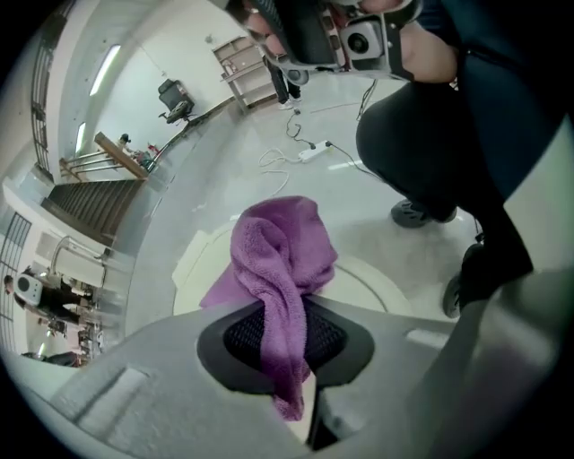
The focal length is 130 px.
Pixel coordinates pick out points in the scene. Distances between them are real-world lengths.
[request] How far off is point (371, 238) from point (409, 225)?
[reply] The Euclidean distance from point (409, 225) to point (371, 238) measures 16.6 centimetres.
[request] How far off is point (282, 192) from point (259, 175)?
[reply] The Euclidean distance from point (259, 175) to point (282, 192) measures 26.5 centimetres.
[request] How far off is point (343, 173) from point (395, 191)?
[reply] The Euclidean distance from point (395, 191) to point (343, 173) measures 26.8 centimetres.
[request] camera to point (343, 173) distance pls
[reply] Point (343, 173) sits 65.0 centimetres from the camera.
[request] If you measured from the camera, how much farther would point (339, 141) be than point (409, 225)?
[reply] How much farther point (339, 141) is than point (409, 225) from the camera: 35.9 centimetres.
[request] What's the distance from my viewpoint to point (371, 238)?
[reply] The distance from the camera to point (371, 238) is 47.3 centimetres.
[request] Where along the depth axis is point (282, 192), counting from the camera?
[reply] The camera sees point (282, 192) at a depth of 72.7 centimetres.
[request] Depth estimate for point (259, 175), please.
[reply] Looking through the camera, point (259, 175) is about 86.9 centimetres away.
